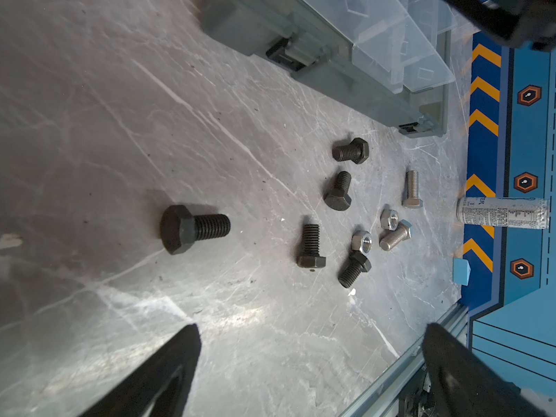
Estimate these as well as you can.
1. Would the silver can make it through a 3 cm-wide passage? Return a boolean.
False
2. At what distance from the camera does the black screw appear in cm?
12.4 cm.
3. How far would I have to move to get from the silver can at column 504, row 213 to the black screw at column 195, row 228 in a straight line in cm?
56.4 cm.
